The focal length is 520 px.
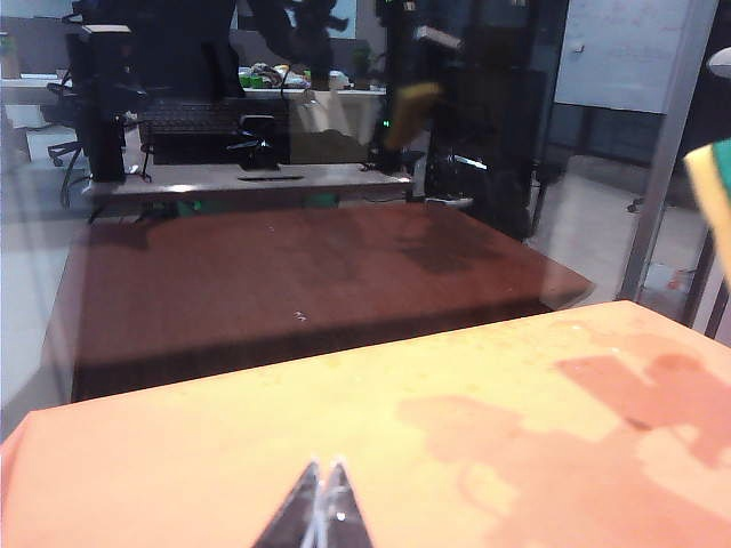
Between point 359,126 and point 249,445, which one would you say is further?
point 359,126

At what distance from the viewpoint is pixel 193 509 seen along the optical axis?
35.4 cm

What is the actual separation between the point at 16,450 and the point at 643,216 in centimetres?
86.5

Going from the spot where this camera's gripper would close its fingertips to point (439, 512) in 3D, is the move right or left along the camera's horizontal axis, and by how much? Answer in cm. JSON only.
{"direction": "right", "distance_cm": 5.4}

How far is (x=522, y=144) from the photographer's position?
1814 mm

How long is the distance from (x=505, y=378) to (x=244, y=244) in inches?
19.27

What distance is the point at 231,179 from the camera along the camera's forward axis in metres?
1.073

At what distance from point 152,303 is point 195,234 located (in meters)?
0.260

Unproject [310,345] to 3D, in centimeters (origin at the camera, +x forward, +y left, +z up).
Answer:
(57.3, 7.2, -7.8)

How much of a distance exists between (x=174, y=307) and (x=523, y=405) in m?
0.414

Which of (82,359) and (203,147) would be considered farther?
(203,147)

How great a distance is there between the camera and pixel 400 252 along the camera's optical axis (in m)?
0.844

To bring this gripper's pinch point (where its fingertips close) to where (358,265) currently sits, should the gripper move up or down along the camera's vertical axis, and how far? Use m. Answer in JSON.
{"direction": "up", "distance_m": 0.053}

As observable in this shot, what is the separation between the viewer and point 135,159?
1076 millimetres

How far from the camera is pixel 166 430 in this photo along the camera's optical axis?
1.388 ft

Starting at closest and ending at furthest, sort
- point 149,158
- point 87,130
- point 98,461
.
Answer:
point 98,461, point 87,130, point 149,158

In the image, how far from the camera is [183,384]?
0.482 m

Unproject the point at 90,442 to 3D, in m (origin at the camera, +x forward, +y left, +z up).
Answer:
(0.407, 0.222, -0.131)

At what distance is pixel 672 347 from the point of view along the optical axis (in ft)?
1.989

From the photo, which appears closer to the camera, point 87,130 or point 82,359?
point 82,359

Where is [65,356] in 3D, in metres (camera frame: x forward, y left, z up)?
(0.519, 0.308, -0.081)

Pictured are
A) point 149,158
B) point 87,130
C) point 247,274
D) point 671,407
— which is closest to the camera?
point 671,407

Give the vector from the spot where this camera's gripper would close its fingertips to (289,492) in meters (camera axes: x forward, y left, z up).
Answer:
(0.272, 0.051, -0.115)

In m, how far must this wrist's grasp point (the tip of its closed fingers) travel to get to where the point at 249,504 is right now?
0.303

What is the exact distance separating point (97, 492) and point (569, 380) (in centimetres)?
42.7

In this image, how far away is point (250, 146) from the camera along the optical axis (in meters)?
1.187

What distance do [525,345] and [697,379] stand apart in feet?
0.571
